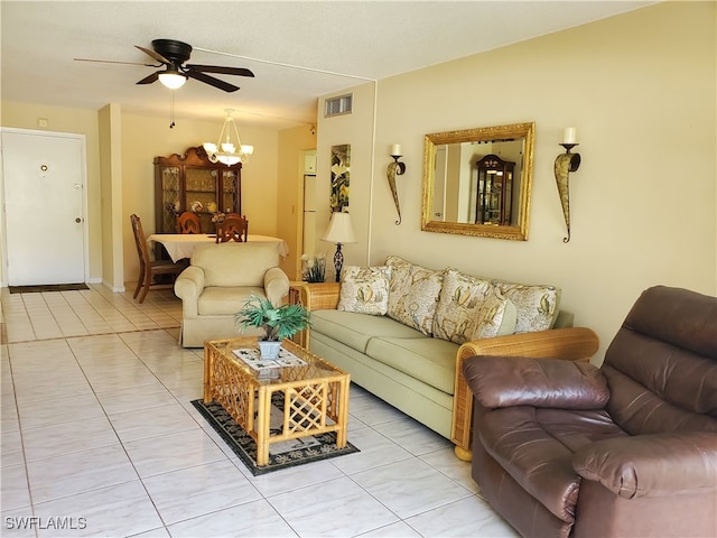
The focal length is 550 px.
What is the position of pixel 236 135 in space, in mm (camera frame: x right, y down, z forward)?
(-1870, -2060, 8391)

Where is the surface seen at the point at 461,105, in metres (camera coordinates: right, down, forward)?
(0.76, -1.21, 4.04)

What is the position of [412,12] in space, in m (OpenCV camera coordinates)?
(0.31, -1.46, 3.12)

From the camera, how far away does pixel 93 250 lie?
757 cm

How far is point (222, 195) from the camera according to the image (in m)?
8.09

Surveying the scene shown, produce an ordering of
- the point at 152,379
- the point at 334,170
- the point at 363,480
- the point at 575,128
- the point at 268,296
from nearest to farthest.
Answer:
the point at 363,480 → the point at 575,128 → the point at 152,379 → the point at 268,296 → the point at 334,170

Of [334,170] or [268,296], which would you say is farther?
[334,170]

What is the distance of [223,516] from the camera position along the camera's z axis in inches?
87.8

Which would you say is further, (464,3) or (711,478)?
(464,3)

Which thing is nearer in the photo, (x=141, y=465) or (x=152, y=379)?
(x=141, y=465)

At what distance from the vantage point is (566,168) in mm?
3184

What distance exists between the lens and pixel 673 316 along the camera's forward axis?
2.24 meters

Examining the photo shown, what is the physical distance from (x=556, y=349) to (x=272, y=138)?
22.2 feet

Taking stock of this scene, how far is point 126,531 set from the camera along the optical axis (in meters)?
2.09

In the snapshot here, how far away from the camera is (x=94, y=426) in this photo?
9.91 feet

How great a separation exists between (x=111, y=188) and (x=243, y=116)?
1.93 metres

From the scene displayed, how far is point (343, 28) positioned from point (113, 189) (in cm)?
457

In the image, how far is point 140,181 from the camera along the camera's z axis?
25.4 ft

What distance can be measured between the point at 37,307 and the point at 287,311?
4284 millimetres

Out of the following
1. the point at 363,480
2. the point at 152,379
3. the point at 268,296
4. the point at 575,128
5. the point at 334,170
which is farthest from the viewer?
the point at 334,170

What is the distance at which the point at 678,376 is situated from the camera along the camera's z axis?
2166 mm

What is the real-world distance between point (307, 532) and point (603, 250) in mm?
2189

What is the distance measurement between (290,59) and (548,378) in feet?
10.3
